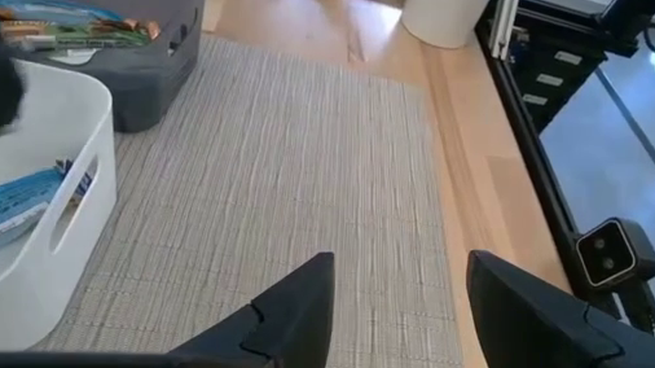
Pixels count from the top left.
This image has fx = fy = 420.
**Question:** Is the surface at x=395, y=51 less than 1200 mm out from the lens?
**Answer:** Yes.

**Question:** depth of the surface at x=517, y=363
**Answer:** 75 mm.

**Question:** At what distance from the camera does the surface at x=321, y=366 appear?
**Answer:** 89 mm.

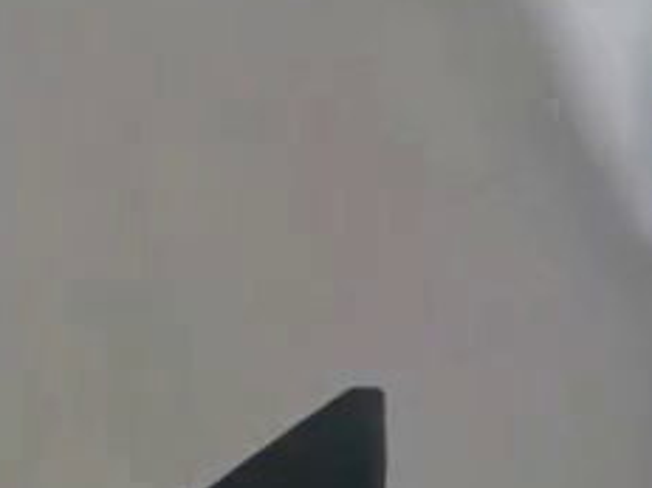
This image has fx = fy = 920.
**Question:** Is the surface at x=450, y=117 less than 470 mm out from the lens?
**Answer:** Yes.

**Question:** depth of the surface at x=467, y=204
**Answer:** 262 mm.

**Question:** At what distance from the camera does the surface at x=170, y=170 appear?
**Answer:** 269 mm.

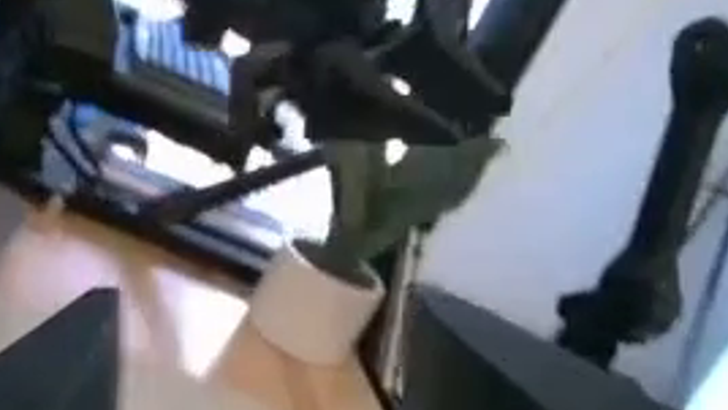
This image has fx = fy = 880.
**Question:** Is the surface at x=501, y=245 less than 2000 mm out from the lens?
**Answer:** No.

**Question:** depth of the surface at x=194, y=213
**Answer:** 827 mm.

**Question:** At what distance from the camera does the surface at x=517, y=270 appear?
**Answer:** 3215 mm.

